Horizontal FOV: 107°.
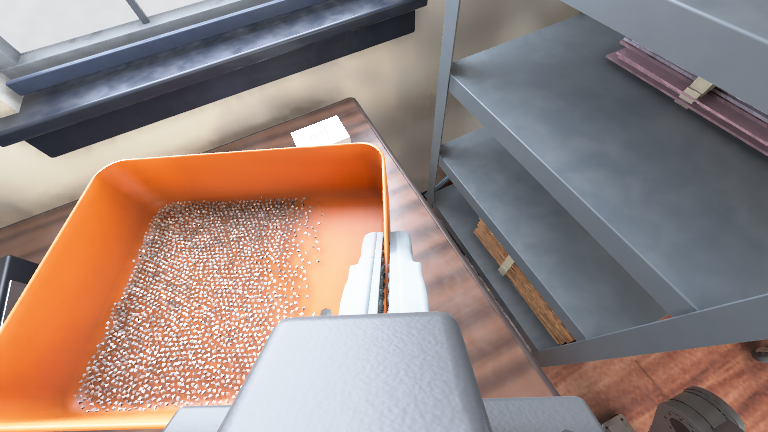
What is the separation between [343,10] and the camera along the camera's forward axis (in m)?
0.589

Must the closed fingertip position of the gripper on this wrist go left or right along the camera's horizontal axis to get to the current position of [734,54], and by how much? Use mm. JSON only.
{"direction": "right", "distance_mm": 214}

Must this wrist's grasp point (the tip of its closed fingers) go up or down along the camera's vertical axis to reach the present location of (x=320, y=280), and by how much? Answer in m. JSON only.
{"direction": "down", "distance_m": 0.024}

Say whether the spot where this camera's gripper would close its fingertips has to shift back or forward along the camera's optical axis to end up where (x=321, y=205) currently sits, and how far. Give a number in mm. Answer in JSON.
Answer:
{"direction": "forward", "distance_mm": 43}

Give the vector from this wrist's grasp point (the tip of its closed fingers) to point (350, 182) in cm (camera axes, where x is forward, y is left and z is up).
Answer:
(3.9, 2.6, 4.1)

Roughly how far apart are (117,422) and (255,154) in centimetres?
13.9

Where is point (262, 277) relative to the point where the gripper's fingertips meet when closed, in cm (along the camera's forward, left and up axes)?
(1.6, 8.0, -2.3)

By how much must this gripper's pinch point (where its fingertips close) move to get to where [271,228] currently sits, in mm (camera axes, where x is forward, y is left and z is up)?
(34, 81, 8)

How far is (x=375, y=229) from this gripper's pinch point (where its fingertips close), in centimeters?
3.2

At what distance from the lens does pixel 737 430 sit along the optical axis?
565mm

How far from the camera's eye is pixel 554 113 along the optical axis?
40.0 cm

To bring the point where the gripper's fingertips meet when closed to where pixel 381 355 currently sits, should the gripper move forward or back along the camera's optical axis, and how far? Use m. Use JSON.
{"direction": "back", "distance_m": 0.128}

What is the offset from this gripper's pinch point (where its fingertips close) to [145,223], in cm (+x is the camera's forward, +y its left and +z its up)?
(4.1, 17.5, 1.1)

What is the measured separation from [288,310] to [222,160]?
10.3cm

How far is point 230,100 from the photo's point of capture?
2.081 ft

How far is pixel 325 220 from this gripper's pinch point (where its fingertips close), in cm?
5.8

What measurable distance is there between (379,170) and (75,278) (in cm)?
18.5

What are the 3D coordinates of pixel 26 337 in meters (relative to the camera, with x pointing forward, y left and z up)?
(0.140, 0.174, -0.059)

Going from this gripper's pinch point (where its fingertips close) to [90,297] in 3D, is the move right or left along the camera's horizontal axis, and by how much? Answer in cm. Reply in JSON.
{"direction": "left", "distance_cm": 17.5}

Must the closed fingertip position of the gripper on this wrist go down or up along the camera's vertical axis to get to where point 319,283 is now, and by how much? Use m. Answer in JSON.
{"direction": "down", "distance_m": 0.026}
